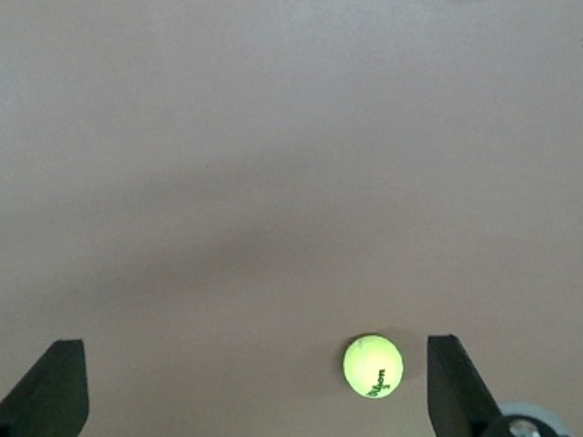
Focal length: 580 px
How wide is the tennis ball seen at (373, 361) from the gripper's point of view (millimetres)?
About 66 mm.
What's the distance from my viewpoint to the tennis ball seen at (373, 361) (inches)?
Looks like 25.4 in.
